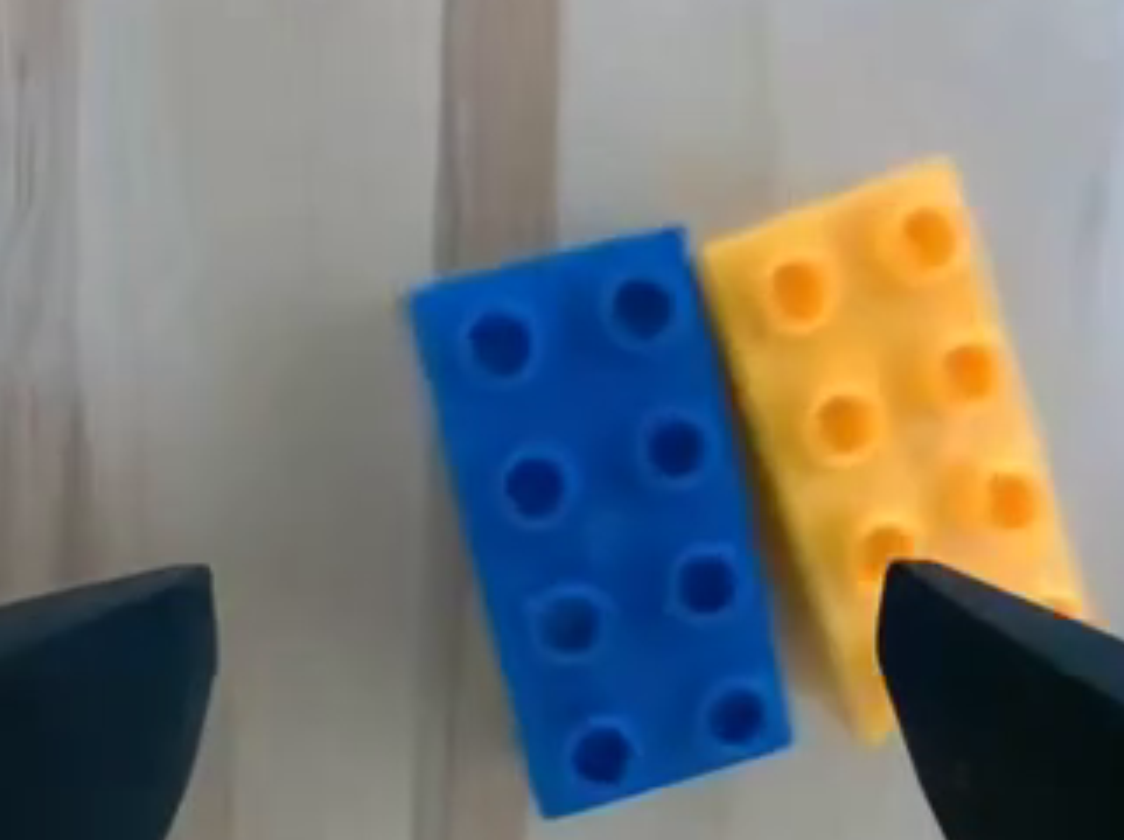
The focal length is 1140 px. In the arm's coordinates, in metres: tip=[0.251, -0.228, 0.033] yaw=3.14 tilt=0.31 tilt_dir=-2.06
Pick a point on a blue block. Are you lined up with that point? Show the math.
Blue block: pixel (597, 512)
Where the gripper would land: (524, 586)
Gap right in the picture ≈ 0.008 m
Gap up in the picture ≈ 0.008 m
Picture right, in the arm's axes = (cos(yaw), sin(yaw)) = (cos(3.14), sin(3.14)) = (-1.000, 0.002)
Picture up, in the arm's axes = (-sin(yaw), cos(yaw)) = (-0.002, -1.000)
Move = gap right · picture right + gap up · picture up = 0.008 · (-1.000, 0.002) + 0.008 · (-0.002, -1.000) = (-0.008, -0.008) m
Target = tip + move = (0.251, -0.228) + (-0.008, -0.008) = (0.243, -0.236) m
Length of the move = √((-0.008)² + (-0.008)²) = 0.011 m
Lined up (within 0.02 m)? 0.011 < 0.02, so yes
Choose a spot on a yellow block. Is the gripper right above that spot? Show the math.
Yellow block: pixel (901, 428)
Where the gripper would land: (524, 586)
Gap right in the picture ≈ 0.043 m
Gap up in the picture ≈ 0.017 m
Picture right, in the arm's axes = (cos(yaw), sin(yaw)) = (cos(3.14), sin(3.14)) = (-1.000, 0.002)
Picture up, in the arm's axes = (-sin(yaw), cos(yaw)) = (-0.002, -1.000)
Move = gap right · picture right + gap up · picture up = 0.043 · (-1.000, 0.002) + 0.017 · (-0.002, -1.000) = (-0.043, -0.017) m
Target = tip + move = (0.251, -0.228) + (-0.043, -0.017) = (0.208, -0.245) m
Length of the move = √((-0.043)² + (-0.017)²) = 0.046 m
Lined up (within 0.02 m)? 0.046 ≥ 0.02, so no
